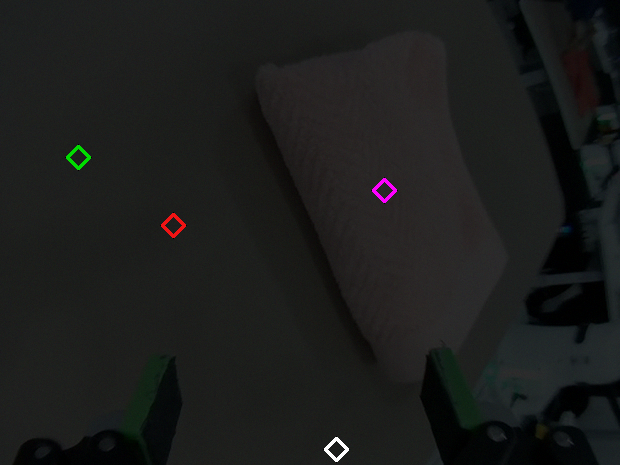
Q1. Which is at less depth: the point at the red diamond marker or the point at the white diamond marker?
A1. point at the red diamond marker

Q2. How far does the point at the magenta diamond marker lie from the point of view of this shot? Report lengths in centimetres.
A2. 31.0

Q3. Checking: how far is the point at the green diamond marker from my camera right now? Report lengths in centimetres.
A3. 23.0

